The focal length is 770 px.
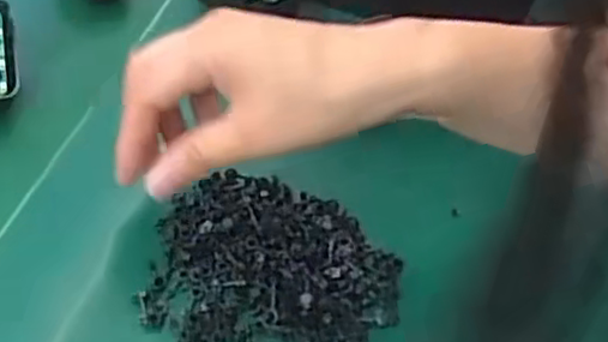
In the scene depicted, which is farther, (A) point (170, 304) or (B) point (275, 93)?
(A) point (170, 304)

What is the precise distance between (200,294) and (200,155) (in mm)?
67

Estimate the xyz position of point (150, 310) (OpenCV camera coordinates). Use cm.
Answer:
(-6.8, 6.1, 34.0)

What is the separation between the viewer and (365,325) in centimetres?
35.8

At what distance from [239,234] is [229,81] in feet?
0.294

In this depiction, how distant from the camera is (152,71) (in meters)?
0.327

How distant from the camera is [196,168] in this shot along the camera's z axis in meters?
0.330

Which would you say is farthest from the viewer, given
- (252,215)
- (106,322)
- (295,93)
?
(252,215)

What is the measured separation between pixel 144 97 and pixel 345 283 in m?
0.128

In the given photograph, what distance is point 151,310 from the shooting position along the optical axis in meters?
0.341

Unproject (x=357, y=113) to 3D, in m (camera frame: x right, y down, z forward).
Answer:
(0.021, -0.023, 0.312)

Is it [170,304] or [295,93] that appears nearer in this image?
[295,93]

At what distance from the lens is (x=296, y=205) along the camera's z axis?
1.287ft

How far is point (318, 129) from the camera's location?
0.312 m

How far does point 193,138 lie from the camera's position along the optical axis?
0.331 metres

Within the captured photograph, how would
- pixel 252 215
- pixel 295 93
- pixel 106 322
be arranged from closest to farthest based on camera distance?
pixel 295 93 → pixel 106 322 → pixel 252 215

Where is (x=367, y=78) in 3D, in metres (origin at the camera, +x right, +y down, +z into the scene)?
(0.025, -0.036, 0.307)

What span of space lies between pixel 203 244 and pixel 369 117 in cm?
10.7

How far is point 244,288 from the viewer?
1.165 feet

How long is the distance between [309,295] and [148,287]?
73 mm

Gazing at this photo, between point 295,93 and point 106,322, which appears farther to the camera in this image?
point 106,322

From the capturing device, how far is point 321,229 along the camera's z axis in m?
0.383
